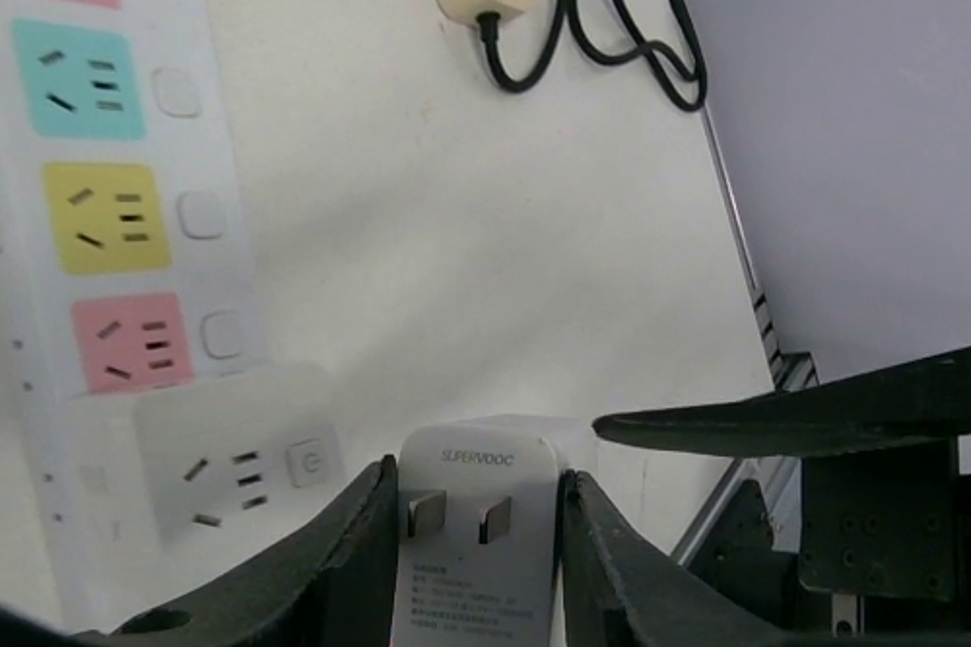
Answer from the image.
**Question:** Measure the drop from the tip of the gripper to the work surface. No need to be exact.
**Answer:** Roughly 7 inches.

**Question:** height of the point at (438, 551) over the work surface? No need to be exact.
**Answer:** Roughly 7 inches.

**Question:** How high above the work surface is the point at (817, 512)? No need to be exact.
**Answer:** Roughly 8 inches.

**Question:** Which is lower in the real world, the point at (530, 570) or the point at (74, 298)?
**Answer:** The point at (74, 298).

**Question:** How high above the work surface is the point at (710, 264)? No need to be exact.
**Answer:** Roughly 0 inches.

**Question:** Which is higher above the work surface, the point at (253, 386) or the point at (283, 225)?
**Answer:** The point at (253, 386).

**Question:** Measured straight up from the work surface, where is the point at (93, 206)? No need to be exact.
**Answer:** Roughly 1 inch.

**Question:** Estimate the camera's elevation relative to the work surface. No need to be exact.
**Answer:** Roughly 11 inches.

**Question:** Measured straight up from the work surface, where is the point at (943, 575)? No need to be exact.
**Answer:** Roughly 9 inches.

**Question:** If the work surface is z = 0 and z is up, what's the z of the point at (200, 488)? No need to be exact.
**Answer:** Roughly 3 inches.

